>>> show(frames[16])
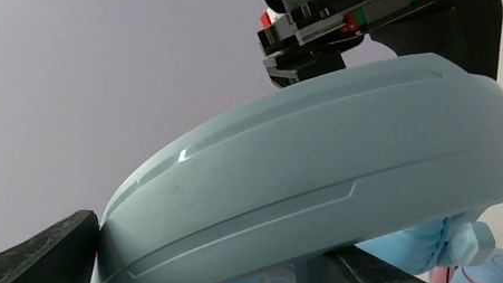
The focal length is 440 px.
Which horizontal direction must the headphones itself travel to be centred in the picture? Left
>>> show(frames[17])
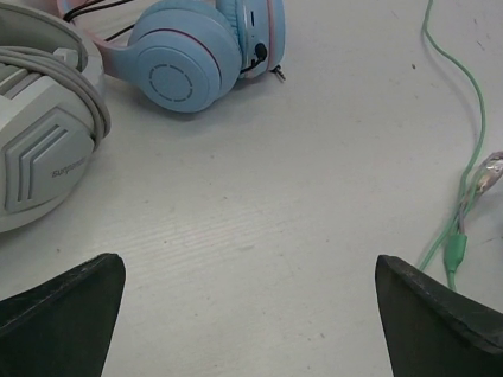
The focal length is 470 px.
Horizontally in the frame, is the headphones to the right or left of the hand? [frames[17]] Left
